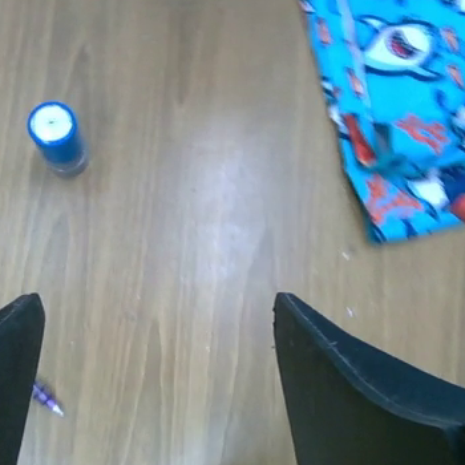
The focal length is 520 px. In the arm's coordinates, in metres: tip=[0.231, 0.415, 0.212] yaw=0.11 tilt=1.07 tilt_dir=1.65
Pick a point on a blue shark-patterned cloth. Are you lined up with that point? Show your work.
Blue shark-patterned cloth: at (453, 28)
Spot straight below the gripper: (150, 328)
Error right in the picture ≈ 0.220 m
Error up in the picture ≈ 0.213 m
Picture right, in the arm's axes = (cos(yaw), sin(yaw)) = (cos(0.11), sin(0.11)) = (0.994, 0.110)
Picture up, in the arm's axes = (-sin(yaw), cos(yaw)) = (-0.110, 0.994)
Move = error right · picture right + error up · picture up = 0.220 · (0.994, 0.110) + 0.213 · (-0.110, 0.994) = (0.195, 0.236) m
Target = tip + move = (0.231, 0.415) + (0.195, 0.236) = (0.426, 0.651) m
Distance to move = √(0.195² + 0.236²) = 0.306 m
Lined up (within 0.02 m)? 0.306 ≥ 0.02, so no
